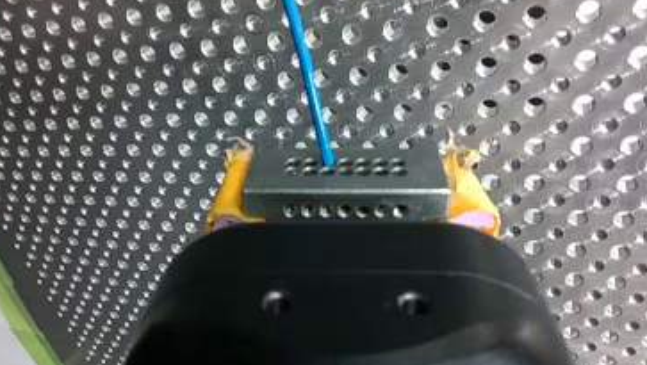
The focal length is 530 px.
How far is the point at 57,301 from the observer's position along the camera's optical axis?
49.1 cm

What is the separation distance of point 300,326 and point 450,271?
0.024m

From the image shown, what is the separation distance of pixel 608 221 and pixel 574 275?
0.128ft

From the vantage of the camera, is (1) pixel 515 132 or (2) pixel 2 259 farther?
(2) pixel 2 259

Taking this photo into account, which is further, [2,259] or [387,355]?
[2,259]

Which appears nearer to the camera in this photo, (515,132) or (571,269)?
(515,132)

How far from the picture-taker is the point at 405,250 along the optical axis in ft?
0.270

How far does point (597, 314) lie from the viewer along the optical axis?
289 mm

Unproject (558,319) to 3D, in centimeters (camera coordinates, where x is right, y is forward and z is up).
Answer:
(13.5, 30.3, -7.9)

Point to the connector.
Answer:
(344,175)

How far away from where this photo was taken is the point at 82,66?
0.322 m

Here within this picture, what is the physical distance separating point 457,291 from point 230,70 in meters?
0.237

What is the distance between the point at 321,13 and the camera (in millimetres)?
252

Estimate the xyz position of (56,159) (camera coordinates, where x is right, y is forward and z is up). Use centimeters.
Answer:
(-18.8, 37.9, 1.6)

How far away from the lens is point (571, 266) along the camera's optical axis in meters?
0.279

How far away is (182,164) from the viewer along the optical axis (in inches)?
13.50

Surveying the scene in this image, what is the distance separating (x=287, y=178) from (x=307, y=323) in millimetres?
50

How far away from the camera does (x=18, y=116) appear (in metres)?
0.367
